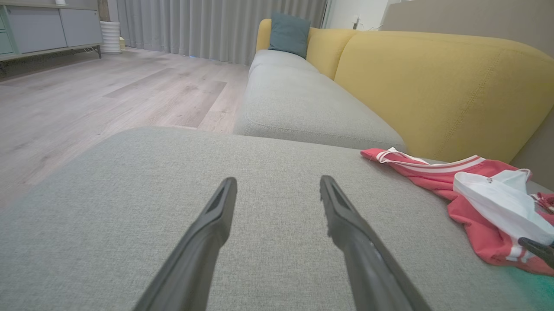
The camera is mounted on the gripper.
Q1. So which is further, the spot at pixel (x=490, y=17) or the spot at pixel (x=230, y=60)?
A1. spot at pixel (x=230, y=60)

Q2. So which is further, the spot at pixel (x=62, y=49) or the spot at pixel (x=132, y=119)?
A2. spot at pixel (x=62, y=49)

Q3. So which is further, the spot at pixel (x=120, y=177) or the spot at pixel (x=470, y=53)?
A3. spot at pixel (x=470, y=53)

Q4. Guess how far the spot at pixel (x=258, y=182) is from the lens. (Unit: cm)
A4. 30.0

